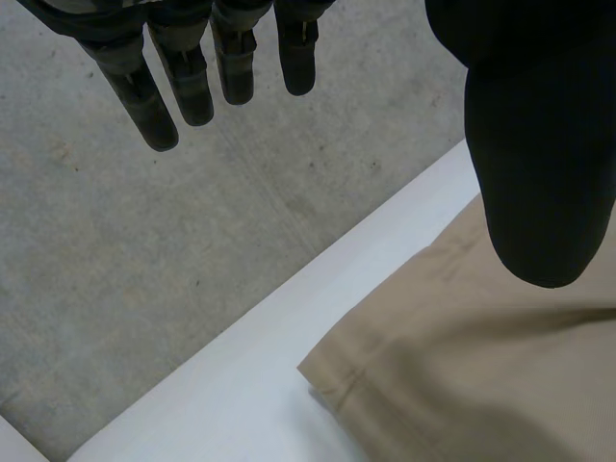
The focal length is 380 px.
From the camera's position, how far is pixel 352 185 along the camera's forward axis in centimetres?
77.2

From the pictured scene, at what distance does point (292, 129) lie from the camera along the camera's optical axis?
0.730 meters

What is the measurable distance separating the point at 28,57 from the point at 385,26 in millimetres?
651

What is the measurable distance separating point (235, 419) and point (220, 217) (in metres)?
0.366

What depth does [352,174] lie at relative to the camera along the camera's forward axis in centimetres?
77.1

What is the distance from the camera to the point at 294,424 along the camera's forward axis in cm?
38.6

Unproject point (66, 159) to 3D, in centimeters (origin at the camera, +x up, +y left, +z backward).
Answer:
(12.4, 39.9, -61.8)

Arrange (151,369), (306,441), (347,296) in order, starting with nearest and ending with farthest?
(306,441), (347,296), (151,369)

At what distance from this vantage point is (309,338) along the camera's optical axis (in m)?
0.500

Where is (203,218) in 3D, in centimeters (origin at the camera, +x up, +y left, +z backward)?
(2.8, 19.2, -68.7)

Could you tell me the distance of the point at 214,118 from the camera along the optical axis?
2.245 feet

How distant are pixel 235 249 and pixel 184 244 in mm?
91

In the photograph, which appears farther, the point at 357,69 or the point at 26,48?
the point at 357,69

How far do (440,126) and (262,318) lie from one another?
562 mm

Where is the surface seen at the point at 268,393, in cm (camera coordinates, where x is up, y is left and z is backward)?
(-18.9, 4.9, -44.8)

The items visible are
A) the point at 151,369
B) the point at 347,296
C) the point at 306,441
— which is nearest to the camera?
the point at 306,441

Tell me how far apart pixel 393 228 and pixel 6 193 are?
632 millimetres

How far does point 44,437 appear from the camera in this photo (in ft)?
2.045

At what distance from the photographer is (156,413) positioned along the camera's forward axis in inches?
22.21

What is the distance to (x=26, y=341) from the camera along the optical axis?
2.005ft

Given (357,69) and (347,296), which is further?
(357,69)

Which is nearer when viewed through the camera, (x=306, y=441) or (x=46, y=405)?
(x=306, y=441)

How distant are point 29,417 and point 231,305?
0.368 meters
